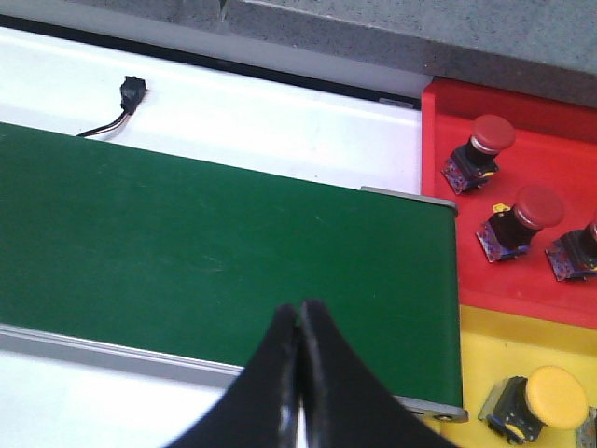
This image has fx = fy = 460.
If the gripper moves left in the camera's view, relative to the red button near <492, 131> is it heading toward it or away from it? Away from it
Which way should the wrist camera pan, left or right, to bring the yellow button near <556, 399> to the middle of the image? Right
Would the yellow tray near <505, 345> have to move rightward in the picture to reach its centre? No
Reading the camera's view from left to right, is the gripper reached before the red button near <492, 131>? Yes
